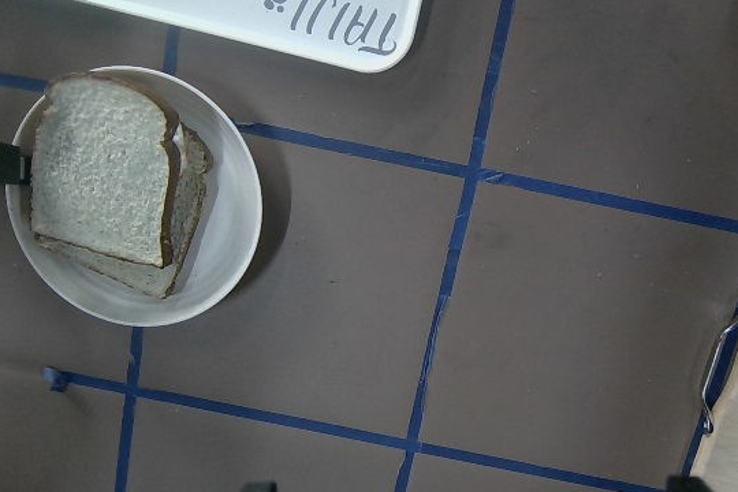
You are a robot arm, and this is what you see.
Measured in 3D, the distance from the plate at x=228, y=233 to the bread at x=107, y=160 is 10 centimeters.
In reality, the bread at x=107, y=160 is 11 centimeters wide.
